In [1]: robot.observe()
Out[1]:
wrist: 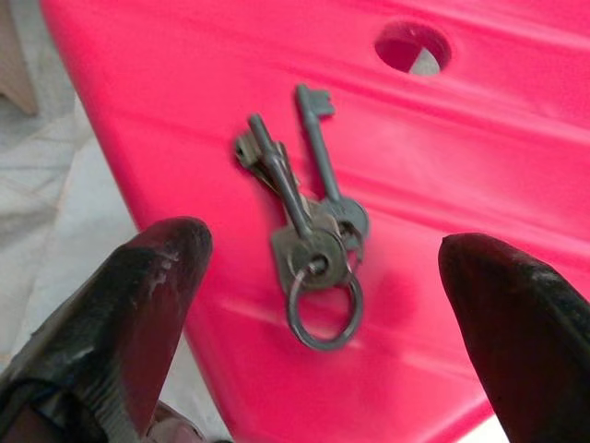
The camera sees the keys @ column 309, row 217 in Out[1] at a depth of 12.0 cm.
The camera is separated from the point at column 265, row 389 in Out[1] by 10.9 cm.
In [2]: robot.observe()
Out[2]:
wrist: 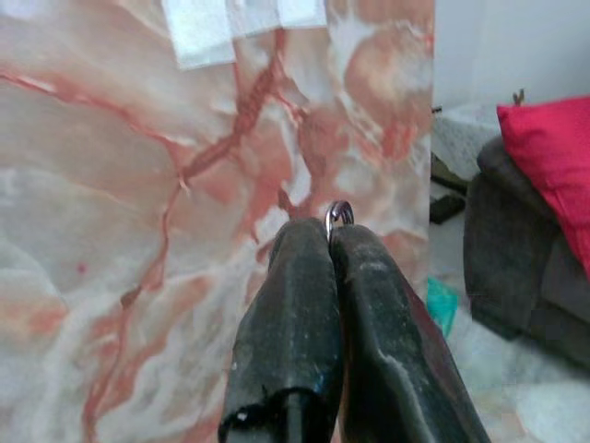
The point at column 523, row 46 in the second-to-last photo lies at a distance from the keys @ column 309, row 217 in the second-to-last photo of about 12.9 cm.
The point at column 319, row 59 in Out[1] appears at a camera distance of 15.2 cm.
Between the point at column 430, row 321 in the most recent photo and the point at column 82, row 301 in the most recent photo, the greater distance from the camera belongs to the point at column 82, row 301 in the most recent photo.
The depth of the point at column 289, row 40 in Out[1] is 15.4 cm.
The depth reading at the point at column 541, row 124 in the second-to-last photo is 15.0 cm.
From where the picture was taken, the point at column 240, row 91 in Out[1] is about 14.4 cm away.
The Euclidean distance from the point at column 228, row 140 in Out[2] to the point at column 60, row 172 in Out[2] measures 9.1 cm.
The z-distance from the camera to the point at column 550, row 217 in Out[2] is 77.2 cm.
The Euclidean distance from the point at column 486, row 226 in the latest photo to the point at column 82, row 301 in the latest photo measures 90.6 cm.
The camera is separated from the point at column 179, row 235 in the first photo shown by 8.2 cm.
